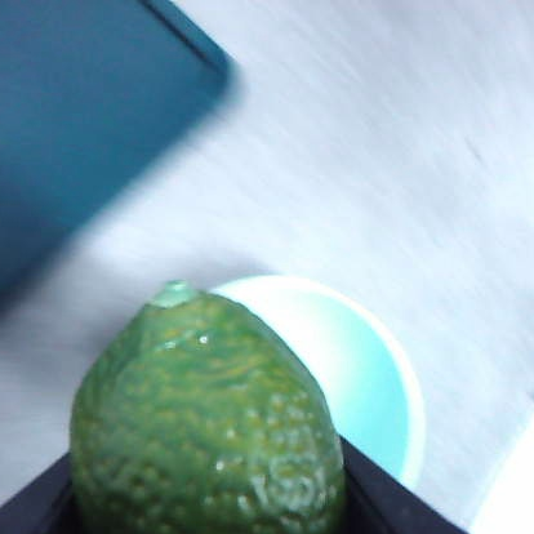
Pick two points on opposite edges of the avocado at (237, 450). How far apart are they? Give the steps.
Real size: about 4.4 cm
Opposite edges: (70, 450), (341, 450)
Size in the image = 341 - 70 = 271 px
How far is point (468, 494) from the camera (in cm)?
31.3
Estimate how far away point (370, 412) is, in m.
0.273
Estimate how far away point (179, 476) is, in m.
0.081
